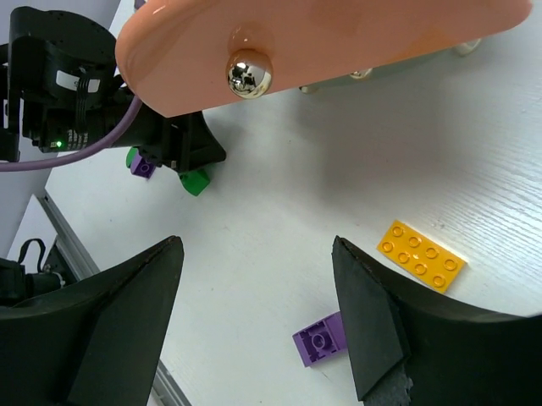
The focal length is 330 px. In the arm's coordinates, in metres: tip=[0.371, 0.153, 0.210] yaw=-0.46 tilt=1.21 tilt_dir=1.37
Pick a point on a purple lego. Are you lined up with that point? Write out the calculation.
Purple lego: pixel (318, 342)
Where the gripper would land if it went straight down: (382, 269)
Error right in the image ≈ -0.061 m
Error up in the image ≈ -0.067 m
Image right, in the arm's axes = (cos(yaw), sin(yaw)) = (cos(-0.46), sin(-0.46)) = (0.896, -0.444)
Image up, in the arm's axes = (-sin(yaw), cos(yaw)) = (0.444, 0.896)
Move = error right · image right + error up · image up = -0.061 · (0.896, -0.444) + (-0.067) · (0.444, 0.896) = (-0.084, -0.033) m
Goal = tip + move = (0.371, 0.153) + (-0.084, -0.033) = (0.287, 0.120) m
Length of the move = √((-0.084)² + (-0.033)²) = 0.090 m
Lined up (within 0.02 m)? 0.090 ≥ 0.02, so no
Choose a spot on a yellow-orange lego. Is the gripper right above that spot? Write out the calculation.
Yellow-orange lego: pixel (412, 251)
Where the gripper would land if it went straight down: (382, 269)
Error right in the image ≈ 0.031 m
Error up in the image ≈ 0.013 m
Image right, in the arm's axes = (cos(yaw), sin(yaw)) = (cos(-0.46), sin(-0.46)) = (0.896, -0.444)
Image up, in the arm's axes = (-sin(yaw), cos(yaw)) = (0.444, 0.896)
Move = error right · image right + error up · image up = 0.031 · (0.896, -0.444) + 0.013 · (0.444, 0.896) = (0.034, -0.002) m
Goal = tip + move = (0.371, 0.153) + (0.034, -0.002) = (0.405, 0.151) m
Length of the move = √(0.034² + (-0.002)²) = 0.034 m
Lined up (within 0.02 m)? 0.034 ≥ 0.02, so no
